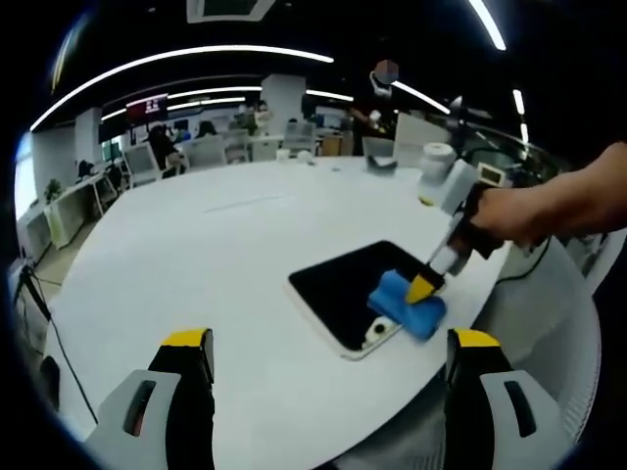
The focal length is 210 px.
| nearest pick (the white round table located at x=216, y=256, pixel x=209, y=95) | the white round table located at x=216, y=256 |
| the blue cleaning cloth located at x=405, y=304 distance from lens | 0.25 m |
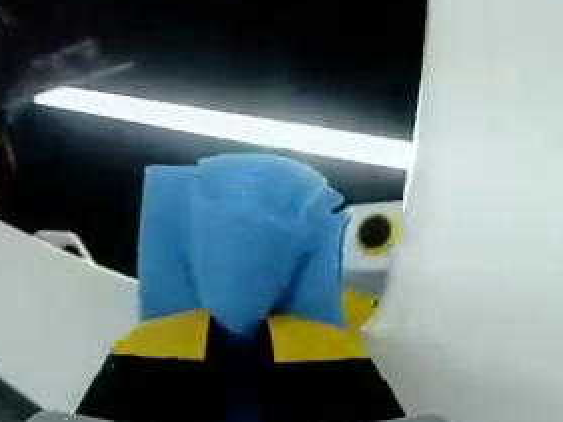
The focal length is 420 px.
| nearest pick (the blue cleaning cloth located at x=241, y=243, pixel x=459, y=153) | the blue cleaning cloth located at x=241, y=243 |
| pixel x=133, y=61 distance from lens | 0.16 m |
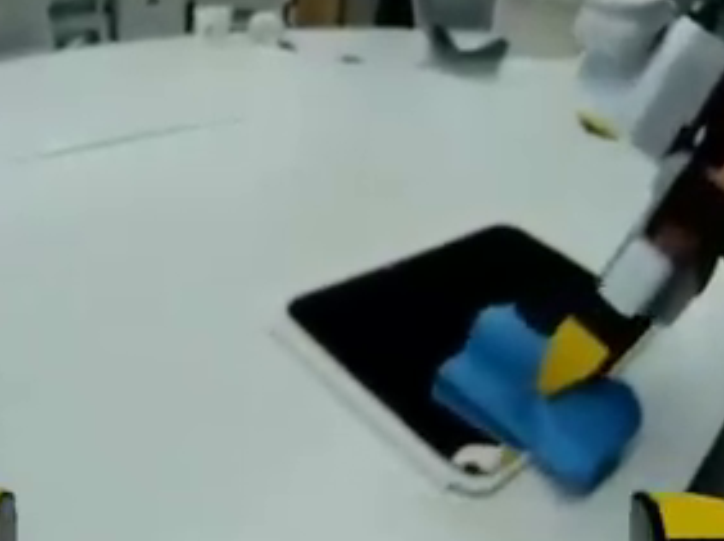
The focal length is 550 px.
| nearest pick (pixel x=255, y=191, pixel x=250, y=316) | pixel x=250, y=316 |
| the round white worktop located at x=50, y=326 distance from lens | 0.28 m |
